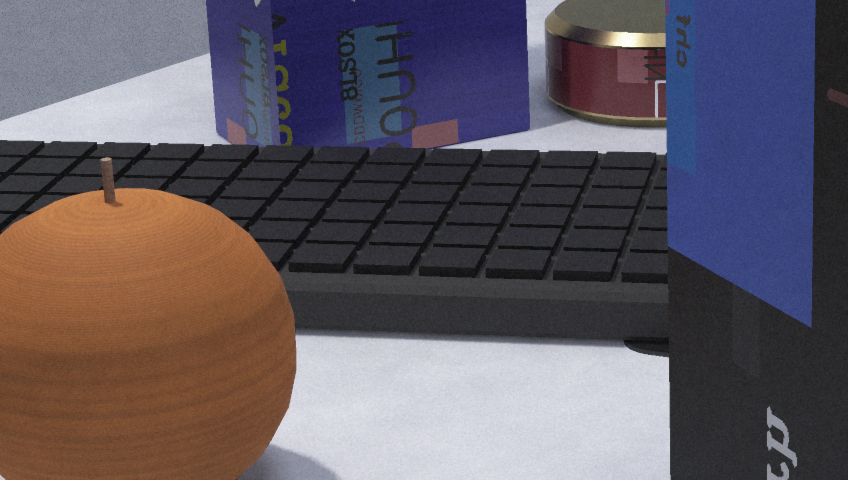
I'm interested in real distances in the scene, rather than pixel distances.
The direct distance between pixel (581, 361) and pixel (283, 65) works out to 202 mm.
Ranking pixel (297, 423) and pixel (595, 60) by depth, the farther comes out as pixel (595, 60).
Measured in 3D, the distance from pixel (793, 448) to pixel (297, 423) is 197 mm.
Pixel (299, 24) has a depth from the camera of 756 mm.
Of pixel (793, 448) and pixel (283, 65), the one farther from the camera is pixel (283, 65).
